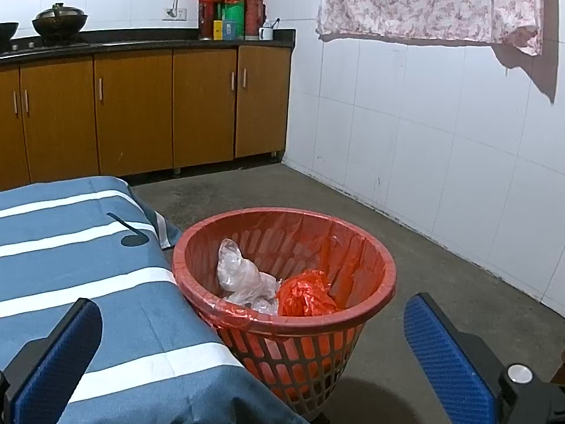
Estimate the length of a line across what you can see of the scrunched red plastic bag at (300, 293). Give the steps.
Actual size: about 6.8 cm
Endpoints: (276, 295), (328, 292)
Size in pixels = sqrt((328 - 276)^2 + (295 - 292)^2) = 52 px
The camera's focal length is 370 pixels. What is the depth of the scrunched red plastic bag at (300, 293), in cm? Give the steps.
Distance from the camera = focal length * actual size / size in pixels = 370 * 6.8 / 52 = 48.4 cm
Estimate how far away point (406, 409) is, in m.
0.714
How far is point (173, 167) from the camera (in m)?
2.032
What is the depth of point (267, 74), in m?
2.110
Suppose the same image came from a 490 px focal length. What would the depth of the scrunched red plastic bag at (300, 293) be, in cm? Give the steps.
Distance from the camera = focal length * actual size / size in pixels = 490 * 6.8 / 52 = 64.1 cm
